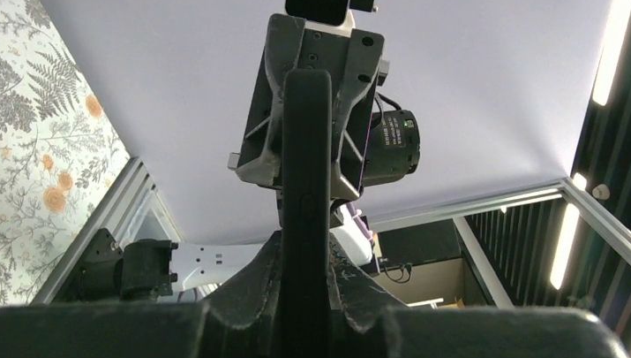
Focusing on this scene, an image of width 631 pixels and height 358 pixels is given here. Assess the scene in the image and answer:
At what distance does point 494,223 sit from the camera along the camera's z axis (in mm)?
4295

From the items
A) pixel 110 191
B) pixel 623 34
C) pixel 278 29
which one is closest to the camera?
pixel 278 29

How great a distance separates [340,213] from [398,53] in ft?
1.394

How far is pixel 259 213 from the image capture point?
0.907m

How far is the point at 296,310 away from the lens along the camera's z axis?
9.4 cm

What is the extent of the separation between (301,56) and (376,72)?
0.044 m

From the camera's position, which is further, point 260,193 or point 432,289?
point 432,289

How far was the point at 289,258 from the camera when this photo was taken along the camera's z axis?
94 mm

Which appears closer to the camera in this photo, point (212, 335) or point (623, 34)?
point (212, 335)

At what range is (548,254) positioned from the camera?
340.9 centimetres

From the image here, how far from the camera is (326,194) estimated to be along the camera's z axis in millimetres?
96

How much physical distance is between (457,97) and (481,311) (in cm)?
78.8

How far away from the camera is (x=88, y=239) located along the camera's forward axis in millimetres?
589

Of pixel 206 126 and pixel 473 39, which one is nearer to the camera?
pixel 473 39

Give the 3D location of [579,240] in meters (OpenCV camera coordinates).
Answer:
(2.044, 0.479, 2.917)

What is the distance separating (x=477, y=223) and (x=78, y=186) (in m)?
4.676

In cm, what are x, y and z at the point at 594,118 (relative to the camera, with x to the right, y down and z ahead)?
(185.4, -40.4, 253.0)

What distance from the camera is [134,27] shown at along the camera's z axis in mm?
665

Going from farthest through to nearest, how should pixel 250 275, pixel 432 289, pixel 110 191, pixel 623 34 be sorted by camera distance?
pixel 432 289, pixel 623 34, pixel 110 191, pixel 250 275

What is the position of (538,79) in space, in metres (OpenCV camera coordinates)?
(0.432, -0.191, 0.740)

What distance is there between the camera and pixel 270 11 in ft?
2.169

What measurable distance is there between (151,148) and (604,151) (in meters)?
2.796

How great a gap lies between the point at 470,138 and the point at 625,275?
2.502 m
